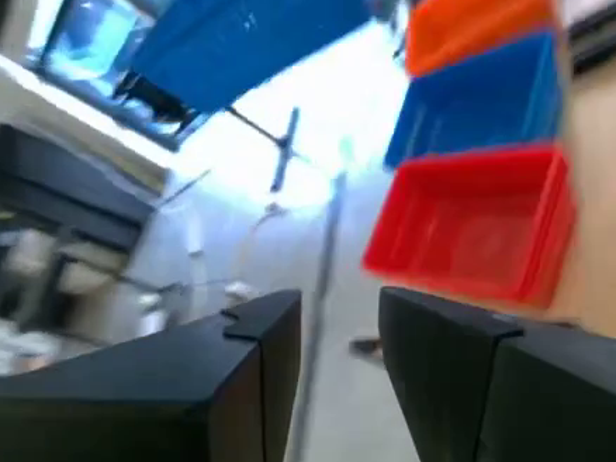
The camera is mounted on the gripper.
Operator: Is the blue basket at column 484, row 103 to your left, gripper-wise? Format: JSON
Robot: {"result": false}
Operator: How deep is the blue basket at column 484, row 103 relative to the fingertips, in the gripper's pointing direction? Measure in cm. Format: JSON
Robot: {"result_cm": 37.7}
